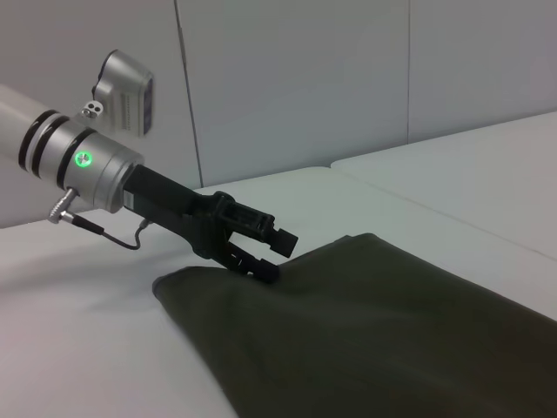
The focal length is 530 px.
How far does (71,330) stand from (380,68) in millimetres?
644

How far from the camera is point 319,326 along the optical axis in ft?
1.33

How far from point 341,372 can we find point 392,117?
650mm

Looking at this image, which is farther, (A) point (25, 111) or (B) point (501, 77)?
(B) point (501, 77)

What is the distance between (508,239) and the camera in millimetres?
541

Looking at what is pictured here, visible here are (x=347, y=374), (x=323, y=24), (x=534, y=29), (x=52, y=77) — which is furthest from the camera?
(x=534, y=29)

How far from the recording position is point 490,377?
1.116 ft

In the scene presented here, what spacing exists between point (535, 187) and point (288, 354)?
0.46 meters

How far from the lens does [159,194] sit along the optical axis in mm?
469

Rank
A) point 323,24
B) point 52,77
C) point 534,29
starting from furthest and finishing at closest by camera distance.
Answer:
point 534,29, point 323,24, point 52,77

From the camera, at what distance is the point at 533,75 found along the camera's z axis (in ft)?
3.39

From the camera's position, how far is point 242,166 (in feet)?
2.71

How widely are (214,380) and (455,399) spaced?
0.16 meters

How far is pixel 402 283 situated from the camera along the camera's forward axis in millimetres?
459

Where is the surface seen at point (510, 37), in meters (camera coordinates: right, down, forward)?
(0.416, -0.318, 0.976)

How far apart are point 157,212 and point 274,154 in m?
0.40

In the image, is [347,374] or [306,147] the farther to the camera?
[306,147]

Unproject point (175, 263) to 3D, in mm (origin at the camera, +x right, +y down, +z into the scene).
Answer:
(-114, 56, 558)

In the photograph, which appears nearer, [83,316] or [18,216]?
[83,316]

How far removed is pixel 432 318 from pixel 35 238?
48.9cm

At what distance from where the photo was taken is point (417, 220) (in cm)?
61.0

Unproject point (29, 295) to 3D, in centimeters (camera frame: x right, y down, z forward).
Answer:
(-24.6, 8.2, 51.6)

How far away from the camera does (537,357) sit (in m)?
0.36
